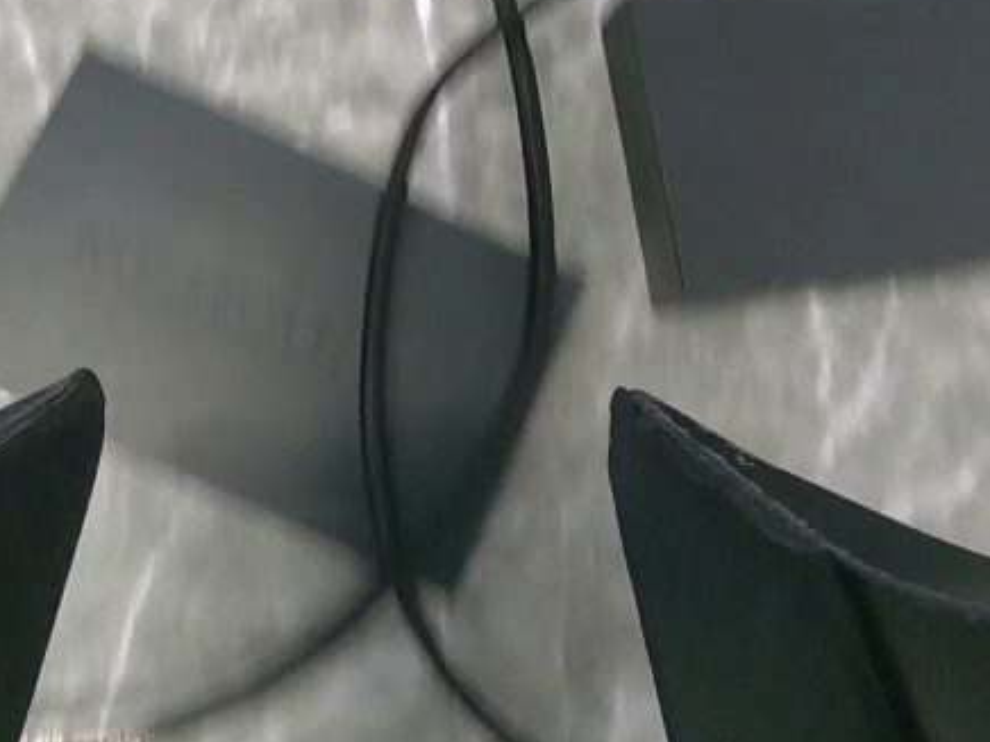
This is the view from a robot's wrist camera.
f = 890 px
Right now, the plain black slab seen at x=886, y=123 is two hundred eighteen millimetres from the gripper tips.
